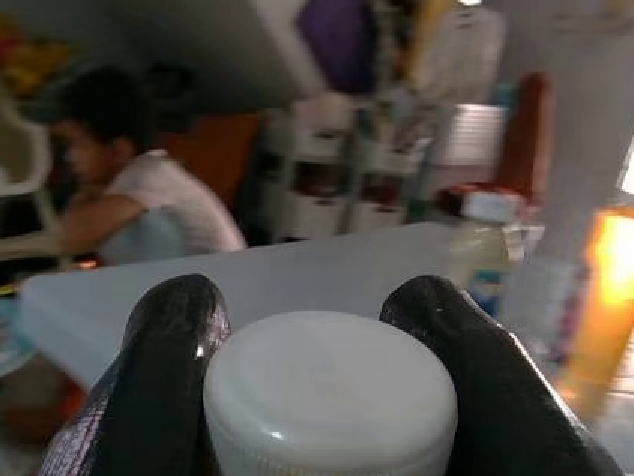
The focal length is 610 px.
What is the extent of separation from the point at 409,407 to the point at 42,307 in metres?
0.465

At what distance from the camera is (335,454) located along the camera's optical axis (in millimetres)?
57

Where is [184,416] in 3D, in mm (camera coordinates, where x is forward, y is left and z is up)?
(62, 14, -19)

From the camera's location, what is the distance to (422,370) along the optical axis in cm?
6.8

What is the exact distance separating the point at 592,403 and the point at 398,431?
1.563 feet

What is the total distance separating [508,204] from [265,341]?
47.4 centimetres

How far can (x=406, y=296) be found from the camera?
0.094m

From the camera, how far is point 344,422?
6.0 cm

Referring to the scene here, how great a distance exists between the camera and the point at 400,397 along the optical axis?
64 millimetres

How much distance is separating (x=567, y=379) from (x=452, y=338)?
45.8cm

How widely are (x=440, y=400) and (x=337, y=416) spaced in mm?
12

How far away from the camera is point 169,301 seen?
3.29 inches

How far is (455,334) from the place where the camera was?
7.8 cm

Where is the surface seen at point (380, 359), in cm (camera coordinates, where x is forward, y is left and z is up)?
(6.8, -0.7, -1.4)

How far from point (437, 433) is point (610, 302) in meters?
0.457

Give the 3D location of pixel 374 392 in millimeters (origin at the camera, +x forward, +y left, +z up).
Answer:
(63, -6, -16)

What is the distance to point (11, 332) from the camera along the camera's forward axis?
3.763 feet

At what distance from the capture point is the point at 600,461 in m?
0.062
